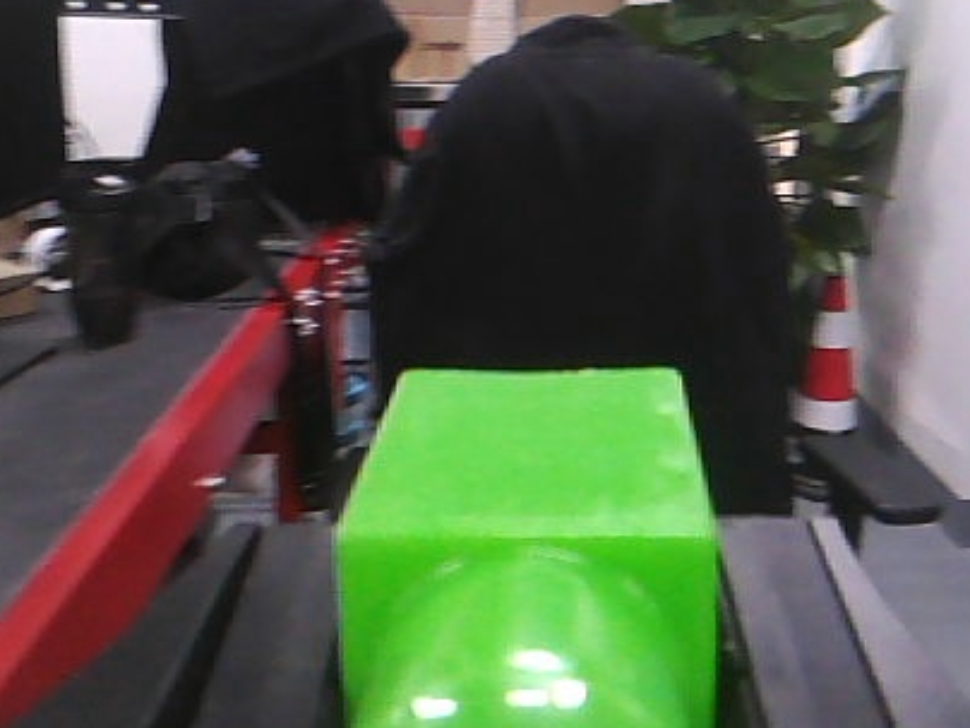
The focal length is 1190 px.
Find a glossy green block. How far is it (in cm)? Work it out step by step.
Pixel: (527, 532)
Opposite edges: (343, 626), (713, 633)
Apparent size = √((713 - 343)² + (633 - 626)²) = 370 px
Physical size ≈ 2.9 cm
Distance = focal length · physical size / apparent size = 1190 · 2.9 / 370 = 9.3 cm
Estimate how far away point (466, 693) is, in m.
0.080
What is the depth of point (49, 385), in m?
1.219
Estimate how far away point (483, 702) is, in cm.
7.9
